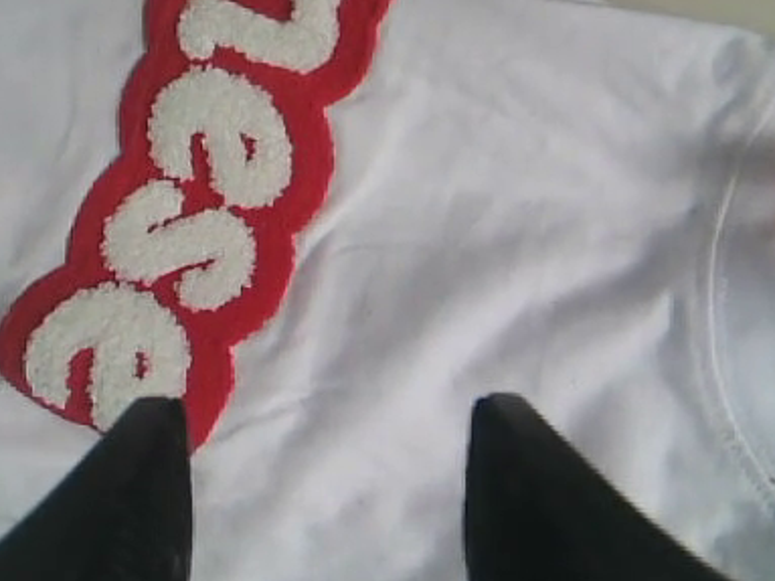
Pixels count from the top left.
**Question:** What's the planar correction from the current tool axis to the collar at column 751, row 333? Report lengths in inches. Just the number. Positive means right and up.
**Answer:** (4.2, -1.8)

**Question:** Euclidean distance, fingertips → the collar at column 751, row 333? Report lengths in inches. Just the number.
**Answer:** 6.6

